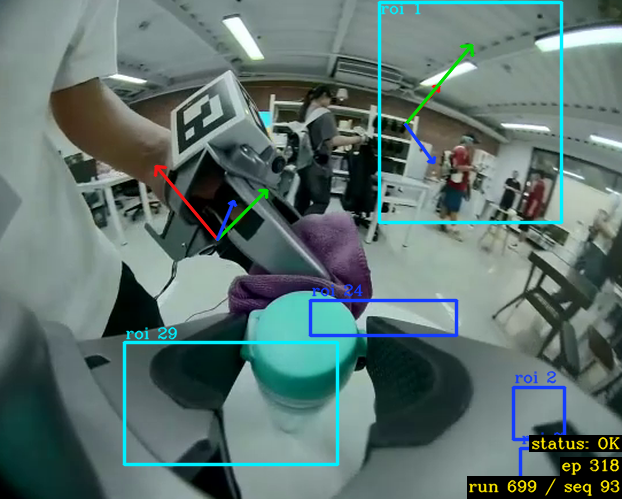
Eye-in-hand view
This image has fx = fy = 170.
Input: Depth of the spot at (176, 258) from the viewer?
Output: About 0.13 meters.
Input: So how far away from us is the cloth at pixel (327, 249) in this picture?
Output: About 0.14 meters.
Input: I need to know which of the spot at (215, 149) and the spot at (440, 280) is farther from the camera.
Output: The spot at (440, 280).
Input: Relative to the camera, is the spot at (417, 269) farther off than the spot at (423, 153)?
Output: No.
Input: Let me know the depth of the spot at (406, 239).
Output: About 1.96 meters.
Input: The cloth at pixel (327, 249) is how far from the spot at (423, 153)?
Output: About 4.50 meters.
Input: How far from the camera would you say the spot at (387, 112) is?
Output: About 3.11 meters.
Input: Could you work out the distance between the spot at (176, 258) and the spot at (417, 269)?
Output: About 1.94 meters.
